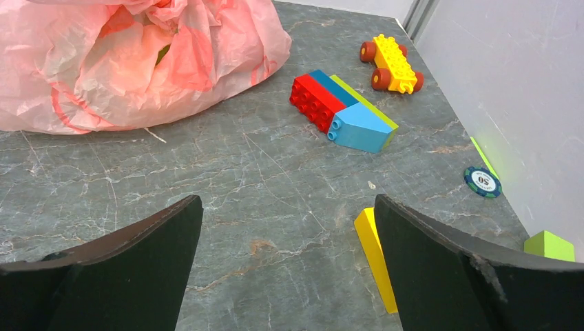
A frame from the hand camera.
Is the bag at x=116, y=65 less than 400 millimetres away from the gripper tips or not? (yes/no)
Yes.
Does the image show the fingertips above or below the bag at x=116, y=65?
Below.
